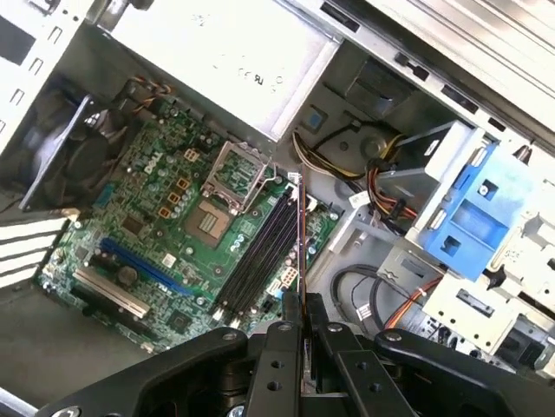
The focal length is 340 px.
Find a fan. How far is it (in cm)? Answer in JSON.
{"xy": [74, 160], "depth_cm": 25.1}
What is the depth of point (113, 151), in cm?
29.7
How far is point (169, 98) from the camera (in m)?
0.367
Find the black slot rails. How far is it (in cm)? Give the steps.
Pixel: (258, 254)
Opposite edges: (246, 251), (274, 269)
Size in the image = sqrt((274 - 246)^2 + (269 - 251)^2) = 33 px
Real size ≈ 3.5 cm
Distance = focal length * real size / size in the image = 340 * 3.5 / 33 = 36.1 cm
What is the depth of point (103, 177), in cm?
30.7
